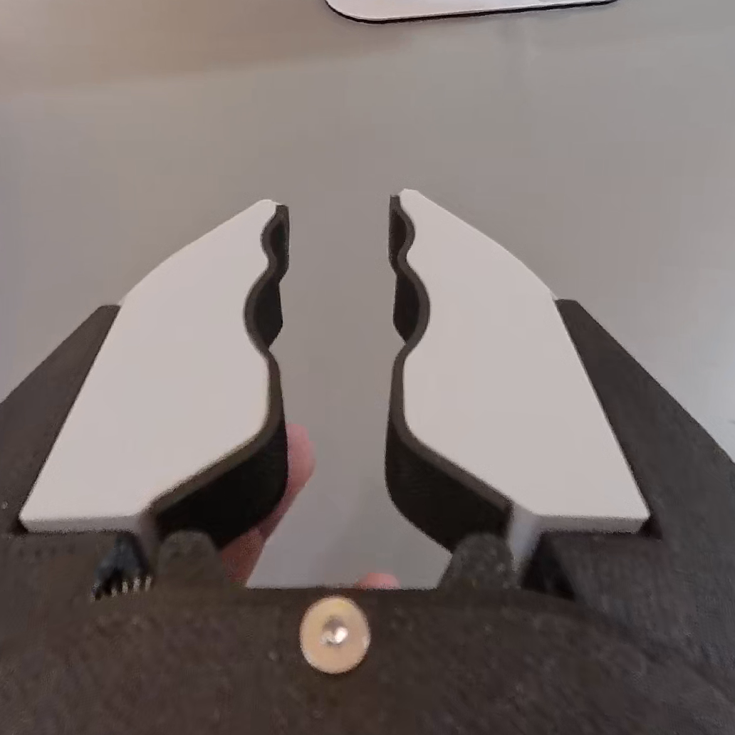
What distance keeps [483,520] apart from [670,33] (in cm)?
42.5

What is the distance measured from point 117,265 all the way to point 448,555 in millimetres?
165

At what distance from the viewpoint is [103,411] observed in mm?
77

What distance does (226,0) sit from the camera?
328mm

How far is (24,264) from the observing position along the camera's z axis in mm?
224

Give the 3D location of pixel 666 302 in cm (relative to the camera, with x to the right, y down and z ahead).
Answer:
(12.8, -3.1, 25.1)

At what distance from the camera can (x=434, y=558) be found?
0.639ft

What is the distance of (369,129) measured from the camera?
0.930 ft

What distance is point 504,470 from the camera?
73 millimetres

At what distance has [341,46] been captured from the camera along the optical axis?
316mm

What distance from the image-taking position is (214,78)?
290 mm

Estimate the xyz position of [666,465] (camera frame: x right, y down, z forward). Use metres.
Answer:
(0.036, 0.011, 0.074)

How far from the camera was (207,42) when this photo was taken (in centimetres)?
30.5

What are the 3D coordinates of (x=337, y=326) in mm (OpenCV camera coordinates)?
(-12, -18, 228)
